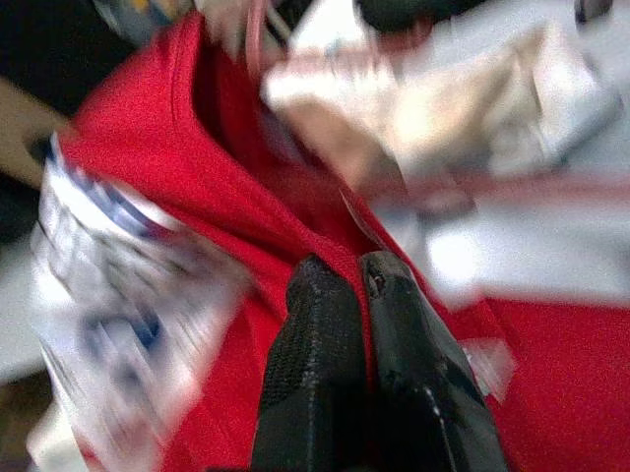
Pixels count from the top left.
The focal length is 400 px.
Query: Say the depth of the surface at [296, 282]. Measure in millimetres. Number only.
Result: 76
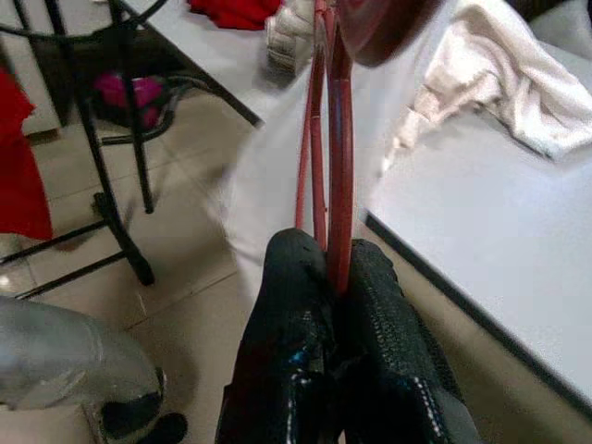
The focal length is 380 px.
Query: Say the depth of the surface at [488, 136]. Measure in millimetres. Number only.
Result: 431
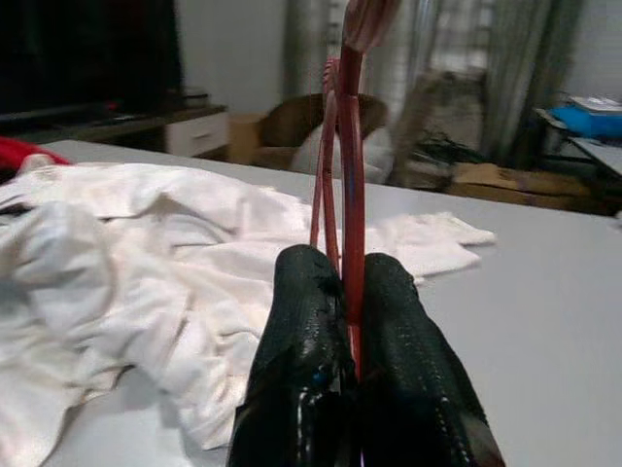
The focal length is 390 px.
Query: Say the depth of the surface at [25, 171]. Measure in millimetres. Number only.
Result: 374
